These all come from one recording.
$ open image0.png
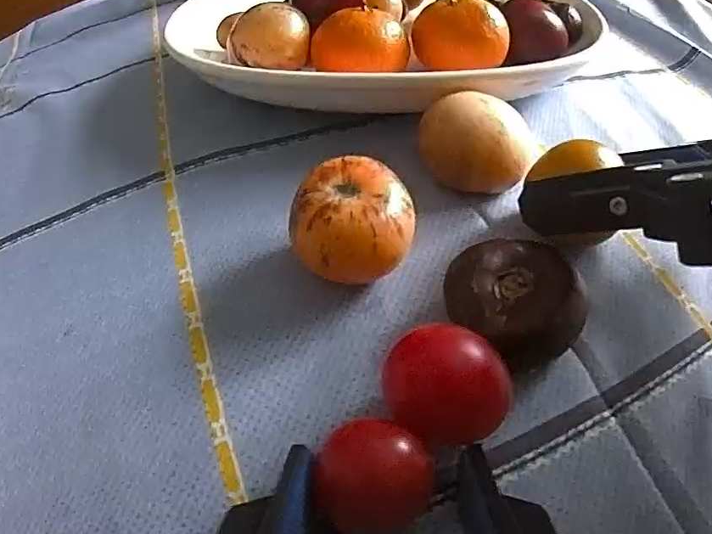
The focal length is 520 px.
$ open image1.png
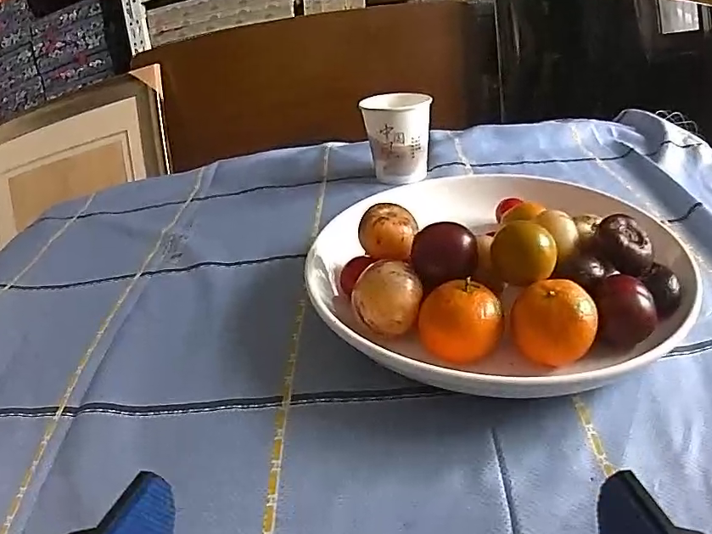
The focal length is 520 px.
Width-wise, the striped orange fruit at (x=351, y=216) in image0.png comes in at 1.5 inches.
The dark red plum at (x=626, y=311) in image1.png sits 10.5 inches from the camera.
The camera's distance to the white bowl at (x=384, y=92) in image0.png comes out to 7.6 inches.
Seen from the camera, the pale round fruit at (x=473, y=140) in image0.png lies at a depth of 7.0 inches.
